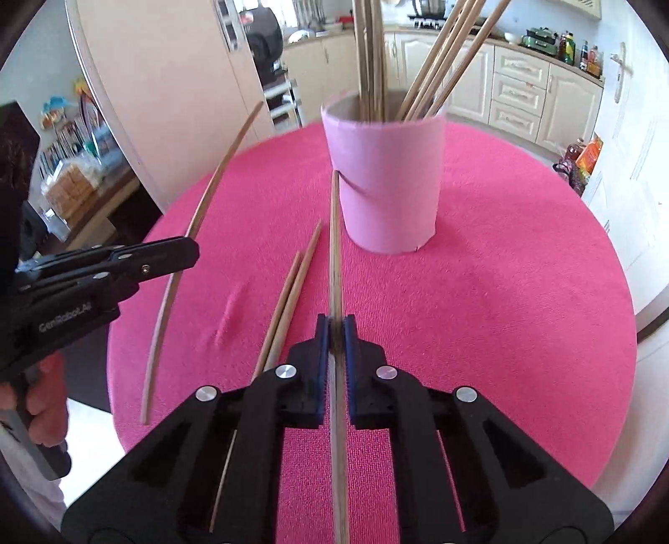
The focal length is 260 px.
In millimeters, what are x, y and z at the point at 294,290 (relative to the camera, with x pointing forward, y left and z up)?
(196, 31, -25)

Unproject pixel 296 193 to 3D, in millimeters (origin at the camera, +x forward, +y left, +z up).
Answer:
(276, 43, 71)

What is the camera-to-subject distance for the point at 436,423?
0.208 ft

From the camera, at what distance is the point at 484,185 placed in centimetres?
23.9

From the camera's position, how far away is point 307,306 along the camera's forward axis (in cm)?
18.9

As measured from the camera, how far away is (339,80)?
186.8 cm

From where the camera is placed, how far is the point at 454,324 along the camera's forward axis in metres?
0.160

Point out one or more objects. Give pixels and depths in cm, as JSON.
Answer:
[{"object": "cup", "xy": [389, 180], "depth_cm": 15.1}]

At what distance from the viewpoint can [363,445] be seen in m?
0.123

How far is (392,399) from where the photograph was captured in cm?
6.9

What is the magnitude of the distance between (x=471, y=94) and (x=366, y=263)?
206.1 cm

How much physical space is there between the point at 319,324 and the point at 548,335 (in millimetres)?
169

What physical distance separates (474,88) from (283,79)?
1508mm

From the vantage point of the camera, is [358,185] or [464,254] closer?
[358,185]

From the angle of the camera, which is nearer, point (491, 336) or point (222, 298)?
point (491, 336)

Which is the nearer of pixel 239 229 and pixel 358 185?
pixel 358 185

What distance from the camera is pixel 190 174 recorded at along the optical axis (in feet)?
1.354

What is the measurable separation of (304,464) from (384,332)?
103 mm
